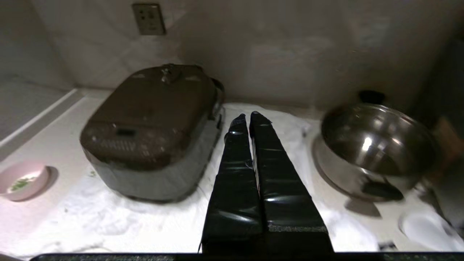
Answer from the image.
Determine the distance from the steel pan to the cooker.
about 57.3cm
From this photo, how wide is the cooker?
about 28.9cm
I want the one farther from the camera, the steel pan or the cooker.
the steel pan
